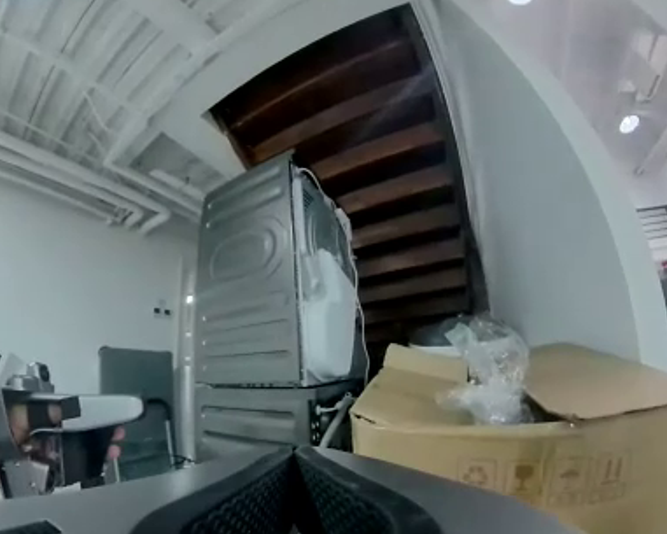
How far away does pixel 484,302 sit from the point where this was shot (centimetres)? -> about 203 centimetres
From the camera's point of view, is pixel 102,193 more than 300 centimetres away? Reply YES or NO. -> NO
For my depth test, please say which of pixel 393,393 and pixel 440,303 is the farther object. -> pixel 440,303
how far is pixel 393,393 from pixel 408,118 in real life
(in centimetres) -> about 153 centimetres
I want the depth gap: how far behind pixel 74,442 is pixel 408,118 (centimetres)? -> about 137 centimetres
